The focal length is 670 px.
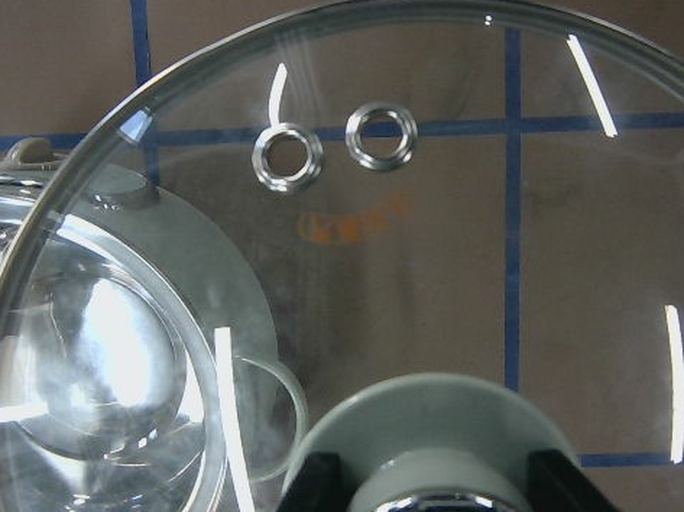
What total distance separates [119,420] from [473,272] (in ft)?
0.798

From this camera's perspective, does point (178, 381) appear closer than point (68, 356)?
No

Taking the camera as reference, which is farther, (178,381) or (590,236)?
(590,236)

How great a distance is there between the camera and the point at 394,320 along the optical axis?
458 mm

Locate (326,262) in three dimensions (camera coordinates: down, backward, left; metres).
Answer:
(0.004, -0.439, 0.010)

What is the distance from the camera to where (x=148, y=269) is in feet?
1.223

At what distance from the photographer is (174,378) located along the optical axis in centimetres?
39.4

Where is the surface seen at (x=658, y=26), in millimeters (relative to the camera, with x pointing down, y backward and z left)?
(-146, -408, -202)

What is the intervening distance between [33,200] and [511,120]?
0.982ft

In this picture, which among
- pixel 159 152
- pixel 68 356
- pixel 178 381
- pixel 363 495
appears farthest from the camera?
pixel 178 381

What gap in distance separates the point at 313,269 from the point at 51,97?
21.0 centimetres

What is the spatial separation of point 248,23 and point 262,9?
0.044ft

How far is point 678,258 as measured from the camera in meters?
0.437

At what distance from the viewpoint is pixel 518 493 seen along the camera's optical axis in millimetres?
135

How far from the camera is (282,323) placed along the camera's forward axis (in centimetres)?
42.7

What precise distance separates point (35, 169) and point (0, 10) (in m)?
0.156

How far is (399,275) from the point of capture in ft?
1.498

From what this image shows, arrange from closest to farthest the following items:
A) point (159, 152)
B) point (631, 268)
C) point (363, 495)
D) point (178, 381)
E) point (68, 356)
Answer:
point (363, 495) < point (159, 152) < point (68, 356) < point (178, 381) < point (631, 268)

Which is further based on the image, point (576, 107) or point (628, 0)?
point (576, 107)

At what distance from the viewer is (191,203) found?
0.383 metres

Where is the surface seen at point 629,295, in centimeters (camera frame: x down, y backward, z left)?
(2.7, -44.6, -19.6)

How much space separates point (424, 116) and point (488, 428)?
32.9cm

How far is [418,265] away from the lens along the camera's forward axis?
46.0 centimetres
